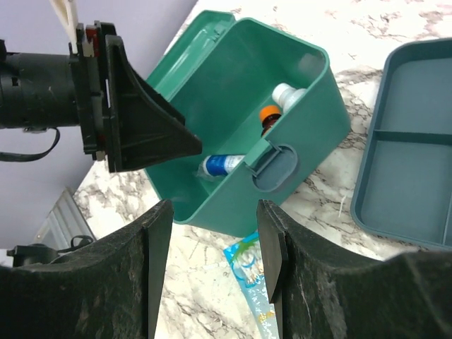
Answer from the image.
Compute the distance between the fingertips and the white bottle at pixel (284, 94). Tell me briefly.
Around 25.3 cm to the white bottle at pixel (284, 94).

